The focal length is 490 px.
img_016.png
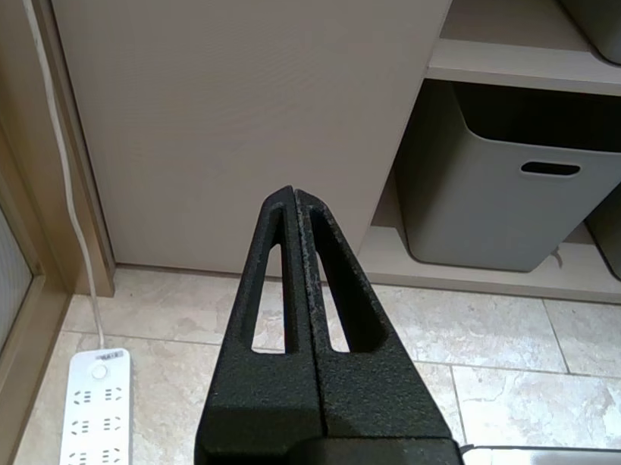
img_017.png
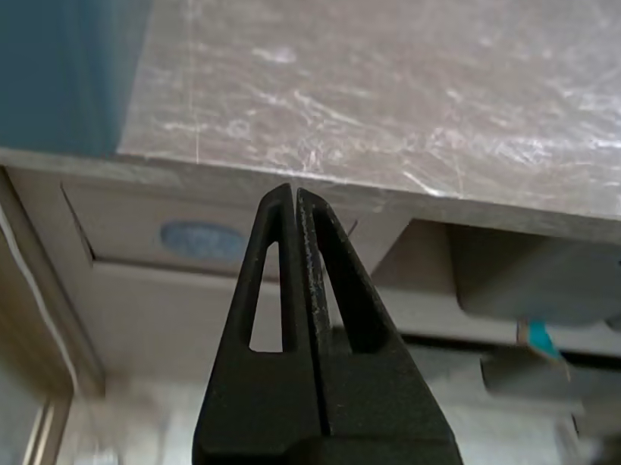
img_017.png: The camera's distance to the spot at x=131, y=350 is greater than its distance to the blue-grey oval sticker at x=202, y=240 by 36 cm.
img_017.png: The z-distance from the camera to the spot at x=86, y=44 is 27 cm.
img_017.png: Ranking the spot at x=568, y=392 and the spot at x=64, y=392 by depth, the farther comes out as the spot at x=568, y=392.
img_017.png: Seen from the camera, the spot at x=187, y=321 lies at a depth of 79 cm.
